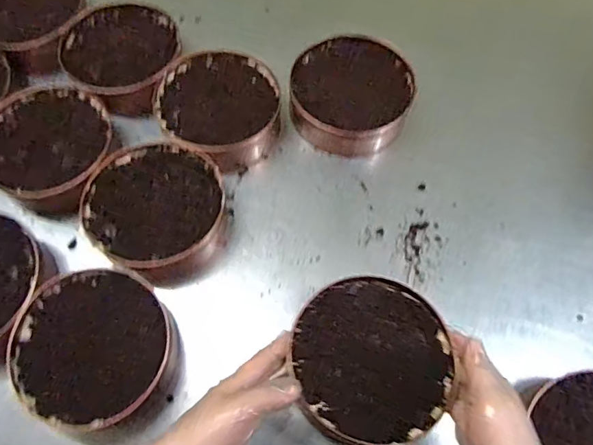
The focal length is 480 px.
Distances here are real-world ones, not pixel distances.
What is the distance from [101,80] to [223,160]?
0.207 meters

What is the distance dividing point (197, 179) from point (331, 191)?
0.161 metres

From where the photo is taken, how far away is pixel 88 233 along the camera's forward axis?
50.9 cm

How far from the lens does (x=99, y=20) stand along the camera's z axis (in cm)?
64.2

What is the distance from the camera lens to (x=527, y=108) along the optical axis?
2.275 feet

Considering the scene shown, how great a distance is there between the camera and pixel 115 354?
0.465m

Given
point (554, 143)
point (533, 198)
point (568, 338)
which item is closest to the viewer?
point (568, 338)

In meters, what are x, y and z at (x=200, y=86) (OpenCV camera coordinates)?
(-0.121, -0.170, 0.604)

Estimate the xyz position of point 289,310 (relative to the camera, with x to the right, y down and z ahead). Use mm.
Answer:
(-8, 95, 515)

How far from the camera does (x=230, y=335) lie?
19.56 inches

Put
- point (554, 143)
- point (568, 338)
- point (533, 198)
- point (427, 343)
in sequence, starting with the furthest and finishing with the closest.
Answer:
point (554, 143), point (533, 198), point (568, 338), point (427, 343)

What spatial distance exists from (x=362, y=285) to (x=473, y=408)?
0.161 metres

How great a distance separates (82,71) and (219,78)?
17.6 cm

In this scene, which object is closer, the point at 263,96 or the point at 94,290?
the point at 94,290

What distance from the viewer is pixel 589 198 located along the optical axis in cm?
60.6

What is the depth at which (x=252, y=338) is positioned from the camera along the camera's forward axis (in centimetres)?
49.9

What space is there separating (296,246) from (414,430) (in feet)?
0.742

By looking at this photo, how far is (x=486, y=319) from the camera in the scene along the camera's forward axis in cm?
51.6

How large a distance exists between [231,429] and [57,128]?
0.415m

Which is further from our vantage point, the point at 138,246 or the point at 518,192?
the point at 518,192

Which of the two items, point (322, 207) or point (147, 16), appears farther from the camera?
point (147, 16)

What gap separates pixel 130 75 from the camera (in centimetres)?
62.3

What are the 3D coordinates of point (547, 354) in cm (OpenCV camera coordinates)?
(26.1, 13.7, 50.8)
